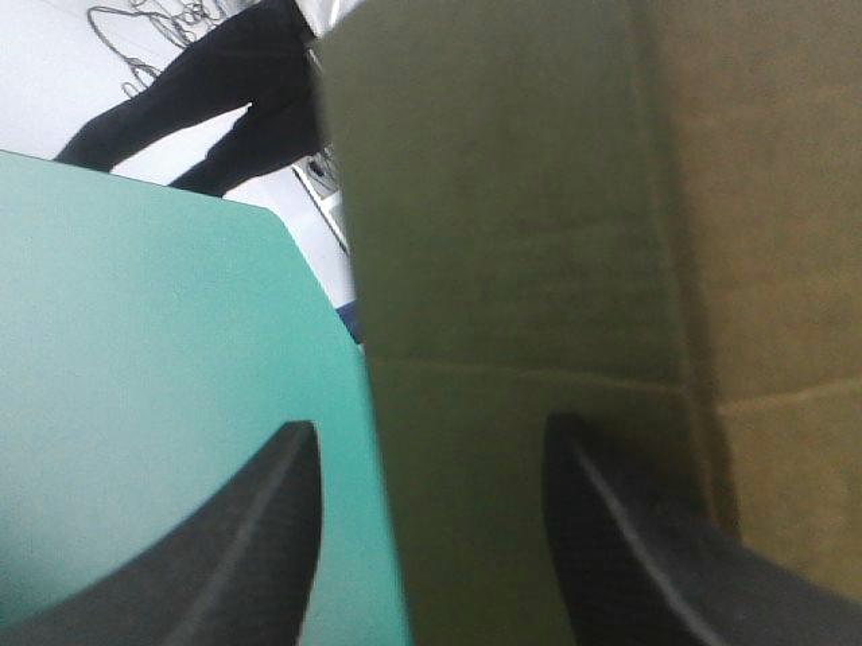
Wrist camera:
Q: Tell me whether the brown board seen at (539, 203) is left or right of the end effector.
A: right
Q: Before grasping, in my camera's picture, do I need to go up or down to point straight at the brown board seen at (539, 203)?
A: up
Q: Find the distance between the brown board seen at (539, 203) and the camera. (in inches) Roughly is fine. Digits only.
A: 5
